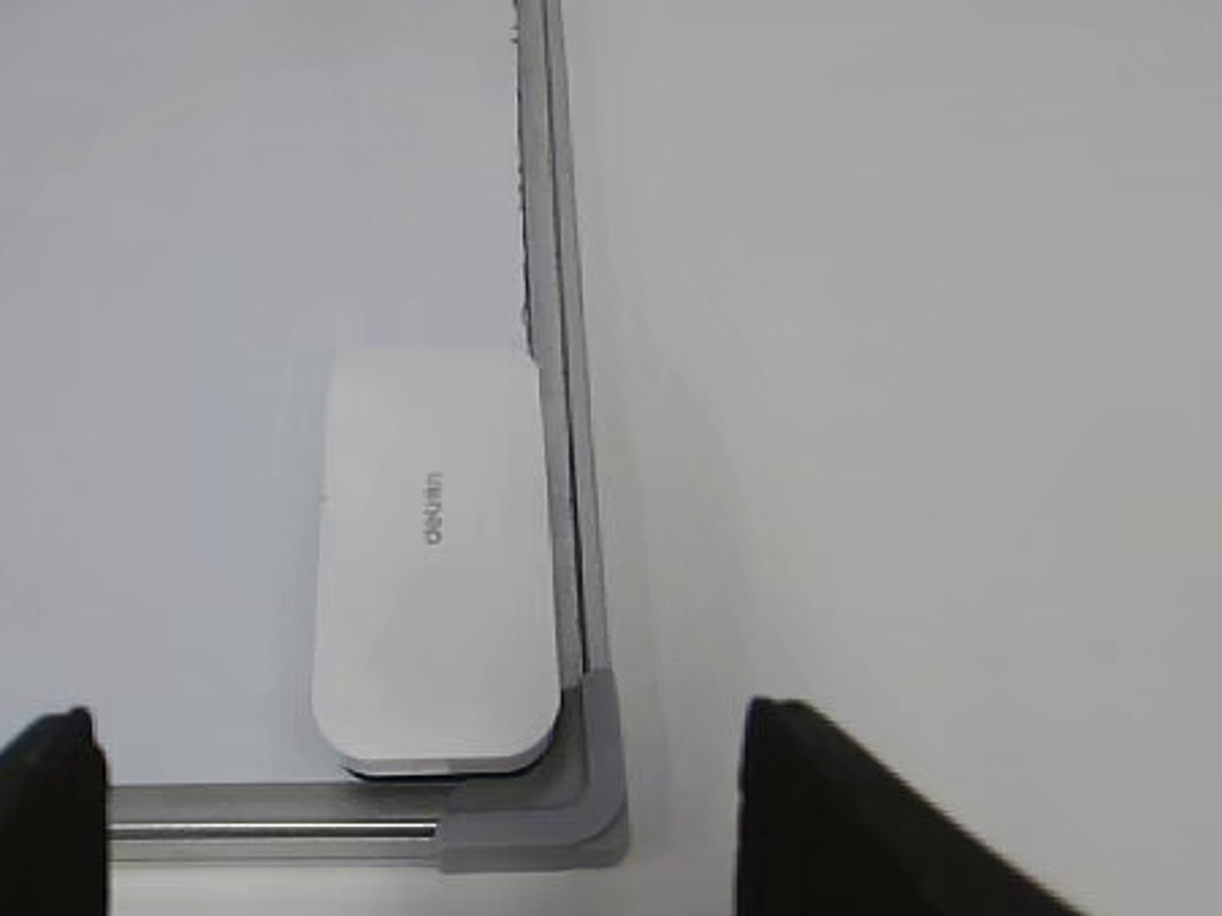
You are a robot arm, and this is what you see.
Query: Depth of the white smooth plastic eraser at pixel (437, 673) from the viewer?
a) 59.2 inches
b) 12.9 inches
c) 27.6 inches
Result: b
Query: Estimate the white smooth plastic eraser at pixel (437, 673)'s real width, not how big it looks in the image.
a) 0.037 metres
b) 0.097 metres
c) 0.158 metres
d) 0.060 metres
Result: d
